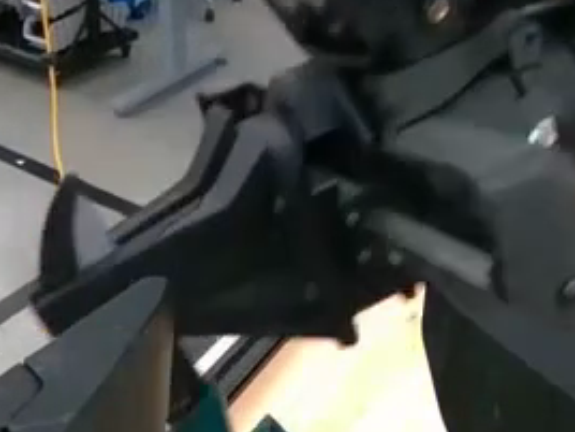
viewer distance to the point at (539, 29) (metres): 0.187
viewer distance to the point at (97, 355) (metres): 0.078
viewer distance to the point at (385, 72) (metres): 0.174
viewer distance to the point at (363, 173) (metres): 0.172
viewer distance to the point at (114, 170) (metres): 2.423
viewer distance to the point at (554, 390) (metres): 0.073
